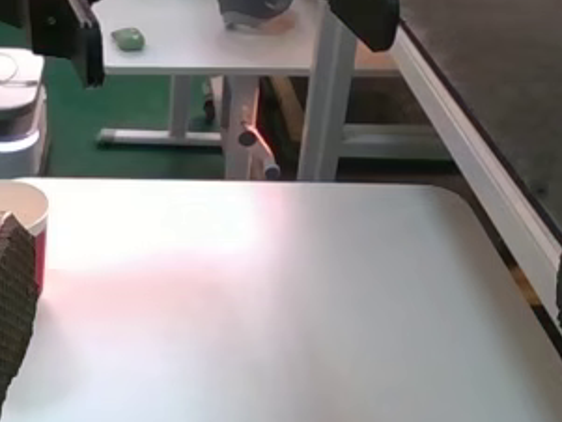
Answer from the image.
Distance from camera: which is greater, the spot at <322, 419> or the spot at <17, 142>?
The spot at <17, 142>
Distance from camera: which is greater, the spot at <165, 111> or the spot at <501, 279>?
The spot at <165, 111>
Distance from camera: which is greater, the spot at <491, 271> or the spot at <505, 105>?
The spot at <491, 271>
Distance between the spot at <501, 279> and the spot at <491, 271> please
~1.3 cm
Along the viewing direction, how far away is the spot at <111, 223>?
~90.7 cm
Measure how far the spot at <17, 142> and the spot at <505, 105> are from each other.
~175.4 cm
